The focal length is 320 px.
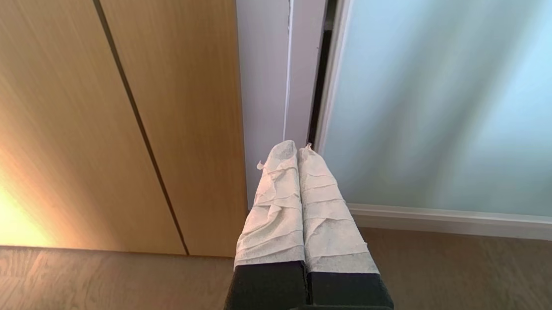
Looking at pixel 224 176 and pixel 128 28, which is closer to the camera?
pixel 128 28

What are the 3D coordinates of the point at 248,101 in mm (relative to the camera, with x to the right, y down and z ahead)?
(-51, -101, 613)

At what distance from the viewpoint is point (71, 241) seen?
790 millimetres

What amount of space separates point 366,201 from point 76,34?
2.413 feet

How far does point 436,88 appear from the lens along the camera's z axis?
2.021 feet

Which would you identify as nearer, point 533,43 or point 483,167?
point 533,43

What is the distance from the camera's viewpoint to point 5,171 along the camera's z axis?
595 mm

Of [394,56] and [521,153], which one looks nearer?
[394,56]

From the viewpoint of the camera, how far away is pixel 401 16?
52.8 centimetres

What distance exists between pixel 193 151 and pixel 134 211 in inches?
9.81

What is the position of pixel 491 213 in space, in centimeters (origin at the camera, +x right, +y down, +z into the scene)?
(57.9, 15.9, 88.4)

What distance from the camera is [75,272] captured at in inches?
31.62

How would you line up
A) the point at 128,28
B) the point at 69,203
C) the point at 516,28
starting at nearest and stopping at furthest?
the point at 128,28
the point at 516,28
the point at 69,203

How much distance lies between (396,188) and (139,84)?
0.651 metres

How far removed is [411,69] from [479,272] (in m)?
0.603

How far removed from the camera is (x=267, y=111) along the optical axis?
63.0 cm

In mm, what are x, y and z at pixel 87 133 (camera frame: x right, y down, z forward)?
(-305, -34, 513)

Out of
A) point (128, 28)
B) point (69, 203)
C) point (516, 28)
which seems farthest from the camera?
point (69, 203)

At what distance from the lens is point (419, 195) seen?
2.766 ft

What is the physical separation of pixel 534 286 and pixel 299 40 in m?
0.858

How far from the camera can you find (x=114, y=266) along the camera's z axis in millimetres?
818

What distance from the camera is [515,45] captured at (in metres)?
0.554

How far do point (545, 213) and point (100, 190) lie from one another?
1.089 metres
